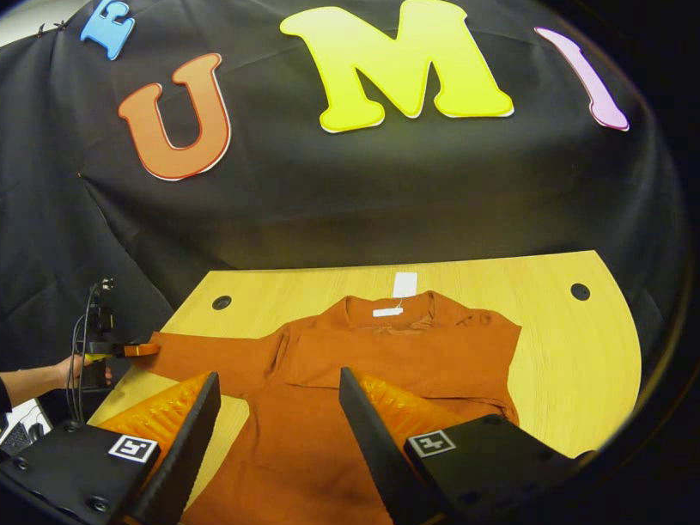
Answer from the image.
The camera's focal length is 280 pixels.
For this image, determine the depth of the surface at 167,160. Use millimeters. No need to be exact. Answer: 474 mm
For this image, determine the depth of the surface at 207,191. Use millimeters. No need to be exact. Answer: 526 mm
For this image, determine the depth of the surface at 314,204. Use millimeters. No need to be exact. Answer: 550 mm
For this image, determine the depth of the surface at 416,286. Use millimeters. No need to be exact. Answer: 594 mm
